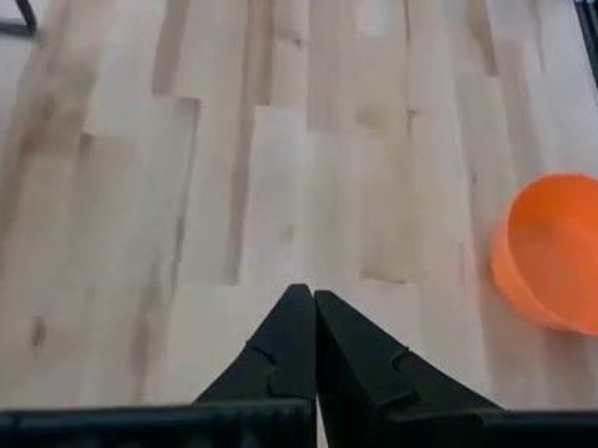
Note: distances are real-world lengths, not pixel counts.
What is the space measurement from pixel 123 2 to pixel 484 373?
16.76 inches

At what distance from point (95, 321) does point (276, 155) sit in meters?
0.182

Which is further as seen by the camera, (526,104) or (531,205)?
(526,104)

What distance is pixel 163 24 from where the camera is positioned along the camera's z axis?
1.379 ft

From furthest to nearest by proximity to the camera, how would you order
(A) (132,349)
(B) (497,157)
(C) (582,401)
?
1. (B) (497,157)
2. (C) (582,401)
3. (A) (132,349)

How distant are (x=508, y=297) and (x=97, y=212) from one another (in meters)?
0.304

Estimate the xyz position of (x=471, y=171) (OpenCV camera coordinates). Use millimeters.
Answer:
(142, -44, 406)

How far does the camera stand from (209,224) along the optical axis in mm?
352

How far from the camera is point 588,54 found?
1.581 ft

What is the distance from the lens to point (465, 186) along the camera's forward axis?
1.307ft

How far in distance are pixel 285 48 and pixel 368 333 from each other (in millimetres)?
390

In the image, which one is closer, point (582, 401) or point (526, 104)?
point (582, 401)

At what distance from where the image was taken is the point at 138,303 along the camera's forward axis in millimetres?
321

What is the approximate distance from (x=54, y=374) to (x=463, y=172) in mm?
340

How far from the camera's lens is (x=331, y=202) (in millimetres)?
375

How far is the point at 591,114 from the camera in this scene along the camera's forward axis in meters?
0.449

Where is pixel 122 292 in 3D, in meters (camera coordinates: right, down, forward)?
(-0.121, 0.047, 0.322)

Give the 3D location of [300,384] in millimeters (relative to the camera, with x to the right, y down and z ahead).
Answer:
(0, 22, 64)

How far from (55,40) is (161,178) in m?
0.162

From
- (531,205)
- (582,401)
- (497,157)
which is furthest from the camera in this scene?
(497,157)

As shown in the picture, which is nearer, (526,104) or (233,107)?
(233,107)

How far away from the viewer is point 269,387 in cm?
6.2

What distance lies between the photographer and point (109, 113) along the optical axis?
377mm
